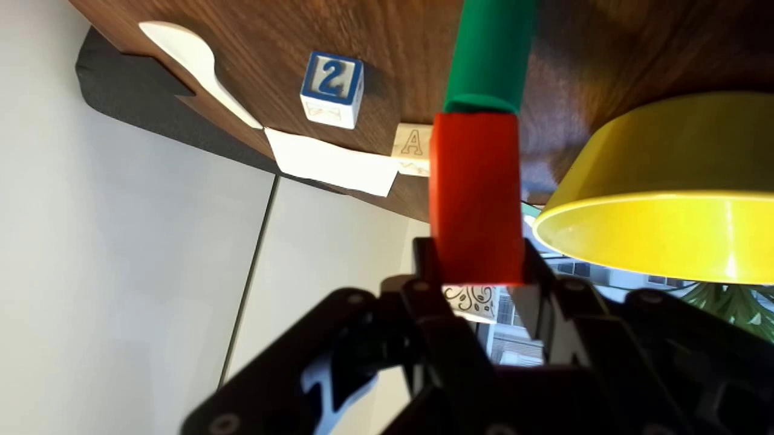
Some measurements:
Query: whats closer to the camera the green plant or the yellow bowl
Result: The yellow bowl.
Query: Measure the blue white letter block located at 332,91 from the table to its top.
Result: Around 3.1 centimetres.
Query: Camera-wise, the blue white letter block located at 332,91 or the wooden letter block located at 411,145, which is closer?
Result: The blue white letter block.
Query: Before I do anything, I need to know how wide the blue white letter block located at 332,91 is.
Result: Around 3.3 centimetres.
